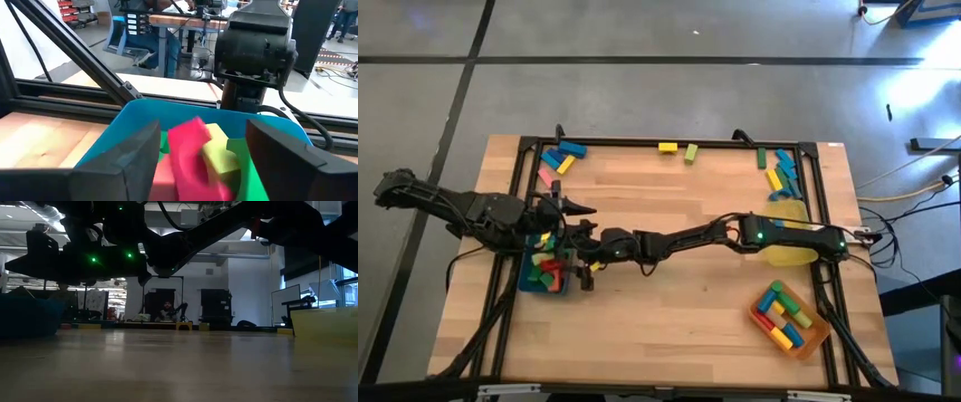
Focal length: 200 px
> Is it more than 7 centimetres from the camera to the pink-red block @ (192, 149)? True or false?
True
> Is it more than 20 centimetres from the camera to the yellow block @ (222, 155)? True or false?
False
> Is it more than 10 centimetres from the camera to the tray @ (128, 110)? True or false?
True
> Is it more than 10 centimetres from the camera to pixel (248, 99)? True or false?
True
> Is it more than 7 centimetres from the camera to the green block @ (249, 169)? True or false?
True
